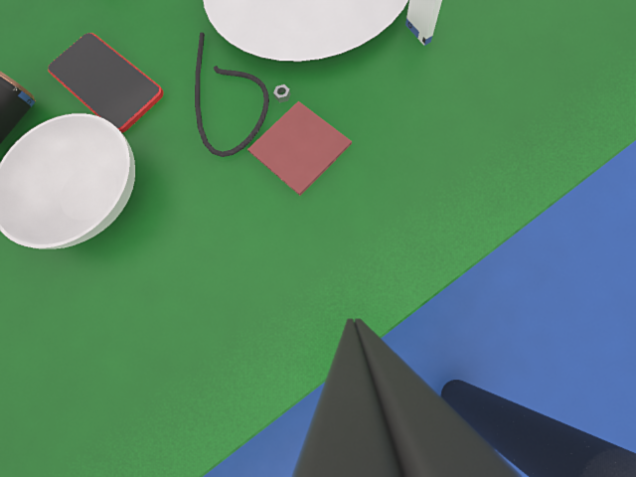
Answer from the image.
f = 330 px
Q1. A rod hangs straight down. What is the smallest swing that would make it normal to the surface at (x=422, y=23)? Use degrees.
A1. 90

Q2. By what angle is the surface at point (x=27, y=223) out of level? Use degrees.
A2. 44

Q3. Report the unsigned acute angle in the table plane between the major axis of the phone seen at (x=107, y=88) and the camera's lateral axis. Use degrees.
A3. 41

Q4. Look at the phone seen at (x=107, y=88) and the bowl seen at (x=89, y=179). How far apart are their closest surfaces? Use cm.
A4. 2

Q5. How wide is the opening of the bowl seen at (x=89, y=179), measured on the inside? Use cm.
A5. 14

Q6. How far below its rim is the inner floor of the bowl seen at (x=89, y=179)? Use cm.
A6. 4

